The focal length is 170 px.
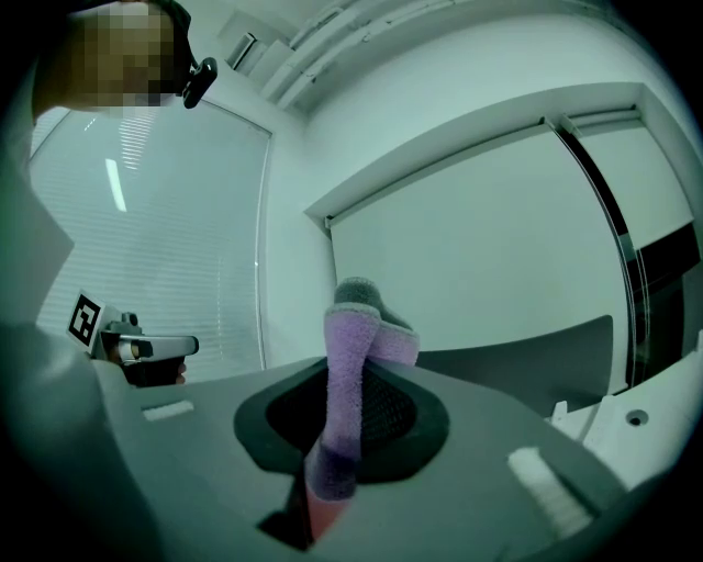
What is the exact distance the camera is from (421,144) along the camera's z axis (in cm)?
56.4

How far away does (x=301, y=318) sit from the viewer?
2.395ft

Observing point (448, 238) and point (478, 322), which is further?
point (448, 238)

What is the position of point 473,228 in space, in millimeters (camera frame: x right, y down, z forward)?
(455, -181, 517)

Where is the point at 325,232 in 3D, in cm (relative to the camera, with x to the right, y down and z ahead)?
(-14.7, -27.9, 98.6)

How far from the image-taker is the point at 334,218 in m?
0.978

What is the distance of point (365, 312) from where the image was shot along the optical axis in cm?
9.4

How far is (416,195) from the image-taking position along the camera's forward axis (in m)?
0.669

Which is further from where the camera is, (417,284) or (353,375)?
(417,284)

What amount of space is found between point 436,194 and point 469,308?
1.558 feet

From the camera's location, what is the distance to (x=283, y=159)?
2.817 feet

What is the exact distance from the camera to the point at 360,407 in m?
0.093

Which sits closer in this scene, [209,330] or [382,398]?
[382,398]

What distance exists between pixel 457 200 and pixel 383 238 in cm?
35.5

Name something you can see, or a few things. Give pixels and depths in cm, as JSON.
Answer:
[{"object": "cloth", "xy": [348, 379], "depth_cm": 9.2}]

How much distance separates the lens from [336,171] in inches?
31.27

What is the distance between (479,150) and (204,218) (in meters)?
1.146

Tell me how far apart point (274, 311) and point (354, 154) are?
2.749 ft
